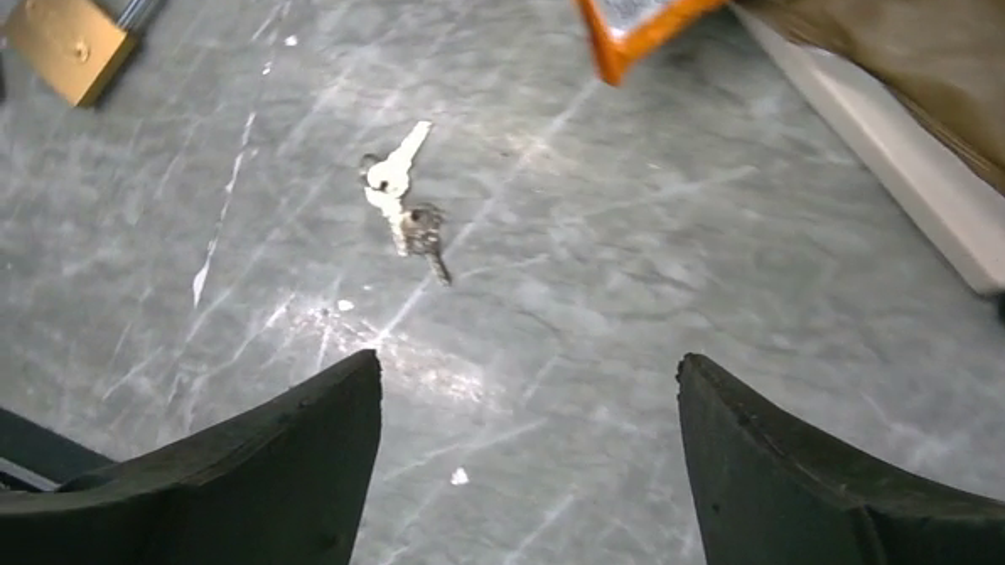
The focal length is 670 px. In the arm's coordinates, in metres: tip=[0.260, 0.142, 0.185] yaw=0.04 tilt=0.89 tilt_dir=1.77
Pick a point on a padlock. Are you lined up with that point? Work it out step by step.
Padlock: at (58, 27)
Spot straight below the gripper: (615, 322)
Gap right in the image ≈ -0.299 m
Gap up in the image ≈ 0.156 m
Image right, in the arm's axes = (cos(yaw), sin(yaw)) = (cos(0.04), sin(0.04)) = (0.999, 0.040)
Image up, in the arm's axes = (-sin(yaw), cos(yaw)) = (-0.040, 0.999)
Move = gap right · image right + gap up · image up = -0.299 · (0.999, 0.040) + 0.156 · (-0.040, 0.999) = (-0.305, 0.144) m
Goal = tip + move = (0.260, 0.142) + (-0.305, 0.144) = (-0.045, 0.286) m
Distance to move = √((-0.305)² + 0.144²) = 0.337 m
Lined up (within 0.02 m)? 0.337 ≥ 0.02, so no
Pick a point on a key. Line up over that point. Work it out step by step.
Key: at (422, 221)
Spot straight below the gripper: (615, 322)
Gap right in the image ≈ -0.098 m
Gap up in the image ≈ 0.050 m
Image right, in the arm's axes = (cos(yaw), sin(yaw)) = (cos(0.04), sin(0.04)) = (0.999, 0.040)
Image up, in the arm's axes = (-sin(yaw), cos(yaw)) = (-0.040, 0.999)
Move = gap right · image right + gap up · image up = -0.098 · (0.999, 0.040) + 0.050 · (-0.040, 0.999) = (-0.100, 0.046) m
Goal = tip + move = (0.260, 0.142) + (-0.100, 0.046) = (0.160, 0.188) m
Distance to move = √((-0.100)² + 0.046²) = 0.110 m
Lined up before moving (within 0.02 m)? 0.110 ≥ 0.02, so no
